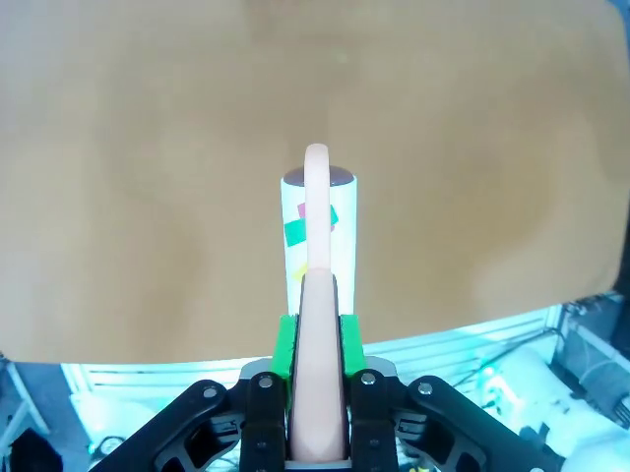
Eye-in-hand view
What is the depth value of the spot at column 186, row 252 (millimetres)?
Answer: 414 mm
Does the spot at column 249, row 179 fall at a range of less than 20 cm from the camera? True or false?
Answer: false
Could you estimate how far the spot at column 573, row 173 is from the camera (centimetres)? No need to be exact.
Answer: 48 cm
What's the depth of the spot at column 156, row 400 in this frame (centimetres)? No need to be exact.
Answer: 53 cm
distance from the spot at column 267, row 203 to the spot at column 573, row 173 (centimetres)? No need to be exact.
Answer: 49 cm
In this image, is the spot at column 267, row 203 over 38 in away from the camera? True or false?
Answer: false
